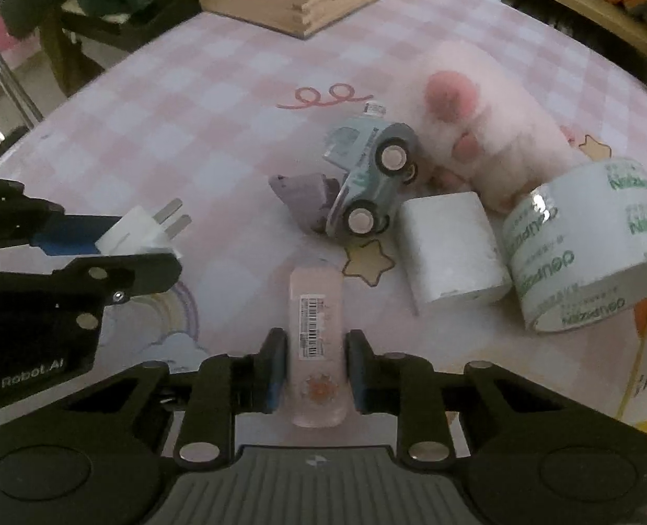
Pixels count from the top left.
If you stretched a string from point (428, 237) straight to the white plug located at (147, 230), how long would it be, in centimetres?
Around 12.2 centimetres.
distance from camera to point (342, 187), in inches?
6.5 inches from the camera.
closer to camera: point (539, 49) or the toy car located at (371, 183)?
the toy car located at (371, 183)
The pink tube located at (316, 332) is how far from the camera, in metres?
The camera is 0.143 metres from the pink tube located at (316, 332).
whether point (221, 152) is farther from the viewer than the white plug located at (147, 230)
Yes.
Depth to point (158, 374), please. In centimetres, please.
Maybe 8.3 centimetres.
